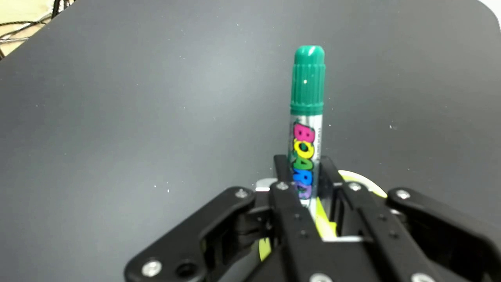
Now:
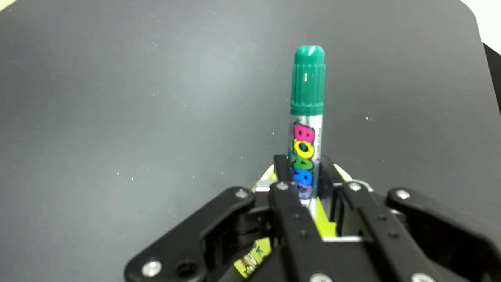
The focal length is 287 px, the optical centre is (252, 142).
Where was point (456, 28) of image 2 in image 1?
[478, 31]
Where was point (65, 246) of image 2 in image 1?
[110, 257]
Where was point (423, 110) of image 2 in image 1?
[447, 117]
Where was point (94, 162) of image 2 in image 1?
[132, 175]
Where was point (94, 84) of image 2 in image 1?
[129, 99]
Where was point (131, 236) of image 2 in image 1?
hidden
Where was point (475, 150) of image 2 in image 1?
out of view
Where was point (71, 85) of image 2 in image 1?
[107, 100]
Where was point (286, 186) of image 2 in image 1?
on the gripper
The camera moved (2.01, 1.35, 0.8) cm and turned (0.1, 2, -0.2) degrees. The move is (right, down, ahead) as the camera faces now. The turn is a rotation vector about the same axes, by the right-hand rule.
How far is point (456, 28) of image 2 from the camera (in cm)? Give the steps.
In image 1: (478, 31)
Lens distortion: small
Corrected for the turn = (478, 31) rotated by (-0.1, -2, 0.2) degrees = (462, 35)
Disparity in y = 35 − 28 = 7 px, too small to triangulate
Depth ≈ 62.2 cm
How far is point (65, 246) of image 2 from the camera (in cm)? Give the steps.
In image 1: (110, 257)
Lens distortion: small
Corrected for the turn = (110, 257) rotated by (-0.1, -2, 0.2) degrees = (97, 259)
Disparity in x = 97 − 65 = 32 px
Pixels from centre = 97 − 252 = -155 px
Depth = (focal length × move right − pixels from centre × move ahead) / disparity = (287 × 2.01 − (-155) × 0.8) / 32 = (576.87 − (-124)) / 32 = 700.87 / 32 = 21.9 cm
